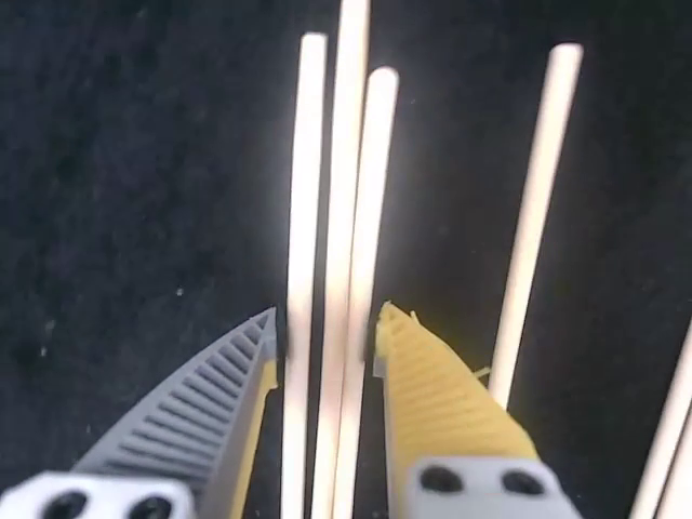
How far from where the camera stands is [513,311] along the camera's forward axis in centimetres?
14.2

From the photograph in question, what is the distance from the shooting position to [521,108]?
0.125 meters

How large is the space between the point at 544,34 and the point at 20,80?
0.125 meters

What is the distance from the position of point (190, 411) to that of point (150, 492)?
2.3cm

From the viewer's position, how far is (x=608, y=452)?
0.156 m

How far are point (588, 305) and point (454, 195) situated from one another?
0.173 feet

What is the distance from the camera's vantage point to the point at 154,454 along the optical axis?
0.271ft

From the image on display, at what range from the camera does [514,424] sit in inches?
3.54

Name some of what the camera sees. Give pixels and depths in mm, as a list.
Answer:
- single chopstick [535, 216]: 134 mm

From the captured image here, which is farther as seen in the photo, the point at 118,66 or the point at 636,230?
the point at 636,230

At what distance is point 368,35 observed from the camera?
0.386ft

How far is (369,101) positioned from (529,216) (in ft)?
0.177

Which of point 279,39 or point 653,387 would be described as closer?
point 279,39

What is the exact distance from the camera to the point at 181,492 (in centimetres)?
7.0

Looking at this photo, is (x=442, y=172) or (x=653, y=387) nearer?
(x=442, y=172)

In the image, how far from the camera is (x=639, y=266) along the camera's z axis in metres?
0.141

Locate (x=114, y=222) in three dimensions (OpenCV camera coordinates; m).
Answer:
(-0.056, -0.008, 0.127)

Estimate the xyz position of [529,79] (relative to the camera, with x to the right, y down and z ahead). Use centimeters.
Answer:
(4.9, -4.3, 12.3)
